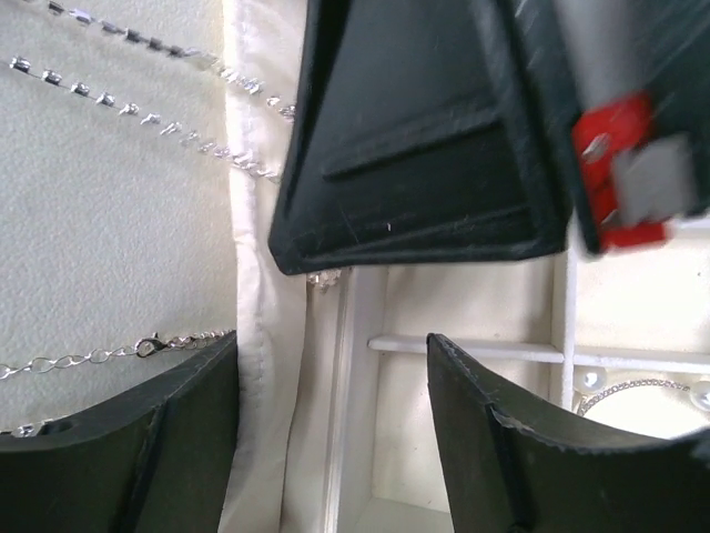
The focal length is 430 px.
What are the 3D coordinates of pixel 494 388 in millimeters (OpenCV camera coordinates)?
(29, 26, 94)

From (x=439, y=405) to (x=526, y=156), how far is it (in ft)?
0.276

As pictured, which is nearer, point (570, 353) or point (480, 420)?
point (480, 420)

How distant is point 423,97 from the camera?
3.08 inches

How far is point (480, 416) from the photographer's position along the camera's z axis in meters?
0.085

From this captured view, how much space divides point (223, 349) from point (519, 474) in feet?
0.279

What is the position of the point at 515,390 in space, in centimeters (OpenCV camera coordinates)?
(3.3, 2.6, 9.3)

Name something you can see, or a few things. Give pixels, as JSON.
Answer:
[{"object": "wire hoop", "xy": [638, 389]}]

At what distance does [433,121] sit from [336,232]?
0.123 ft

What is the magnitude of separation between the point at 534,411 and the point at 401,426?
0.146 meters

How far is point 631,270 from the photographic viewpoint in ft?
0.634

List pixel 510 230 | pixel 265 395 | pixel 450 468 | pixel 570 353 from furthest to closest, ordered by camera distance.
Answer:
pixel 570 353 → pixel 265 395 → pixel 450 468 → pixel 510 230

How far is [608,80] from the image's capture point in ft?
0.163

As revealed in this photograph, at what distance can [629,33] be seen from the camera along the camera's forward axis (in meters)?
0.047

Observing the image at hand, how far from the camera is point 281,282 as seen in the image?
13.7cm

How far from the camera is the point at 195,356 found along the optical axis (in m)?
0.115

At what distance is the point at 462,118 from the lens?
0.075 m
